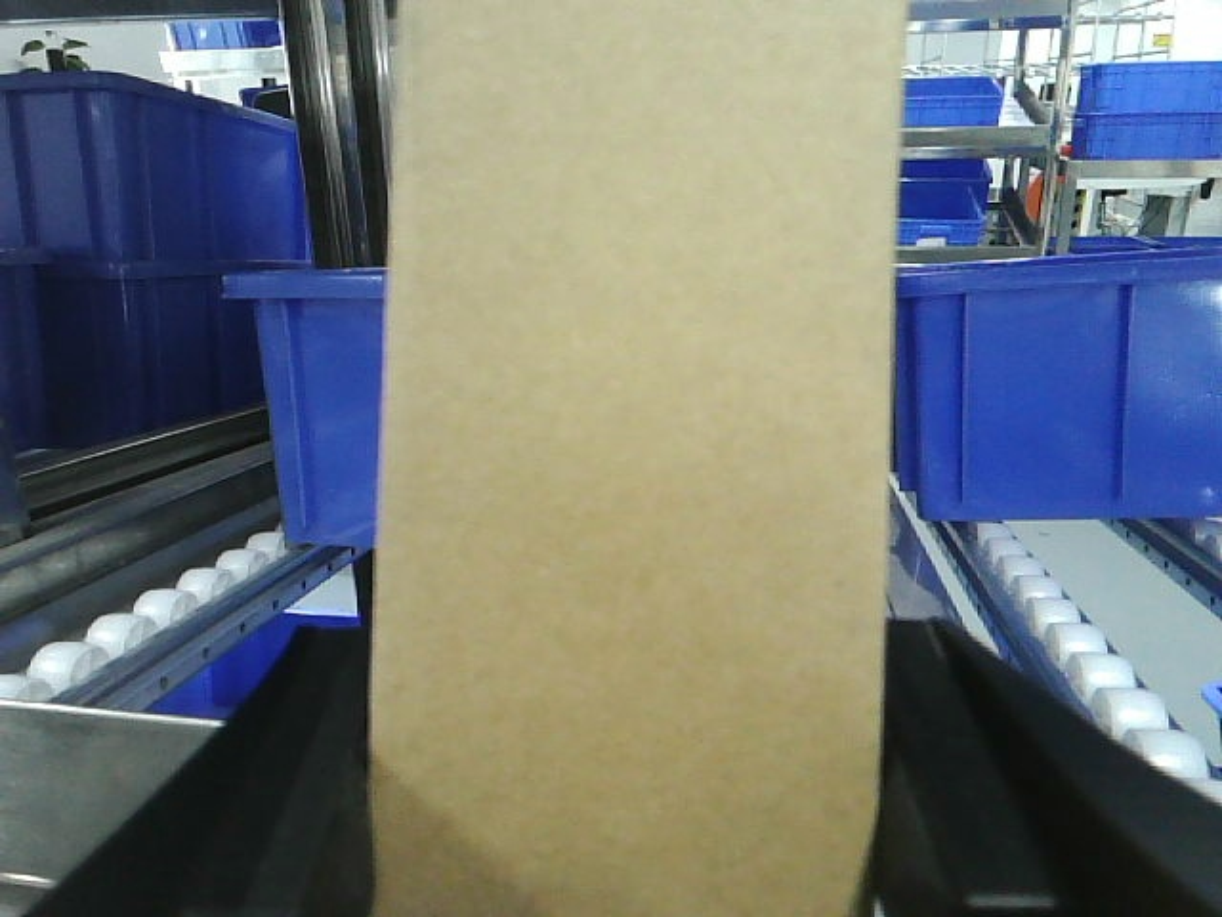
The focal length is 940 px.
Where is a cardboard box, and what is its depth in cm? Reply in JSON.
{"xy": [640, 438], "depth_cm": 8.5}
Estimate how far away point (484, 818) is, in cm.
8.8
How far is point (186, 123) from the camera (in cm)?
86.2
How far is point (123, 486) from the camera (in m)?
0.728
